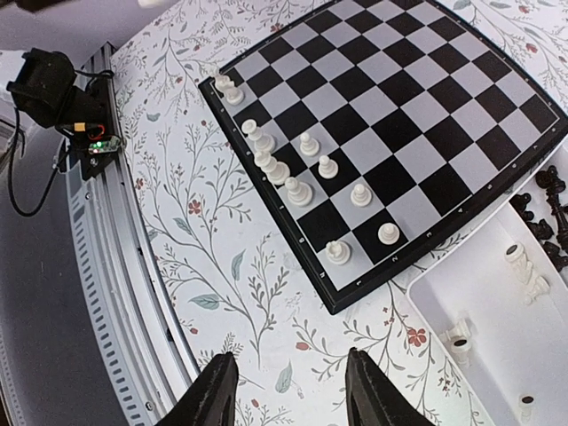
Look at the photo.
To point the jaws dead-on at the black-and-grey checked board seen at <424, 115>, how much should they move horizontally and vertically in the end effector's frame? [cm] 11.6 right, 6.3 up
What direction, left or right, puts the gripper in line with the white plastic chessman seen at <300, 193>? right
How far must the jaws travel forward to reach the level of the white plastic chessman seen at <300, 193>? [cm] 15.0
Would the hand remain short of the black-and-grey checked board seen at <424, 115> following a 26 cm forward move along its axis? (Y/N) N.
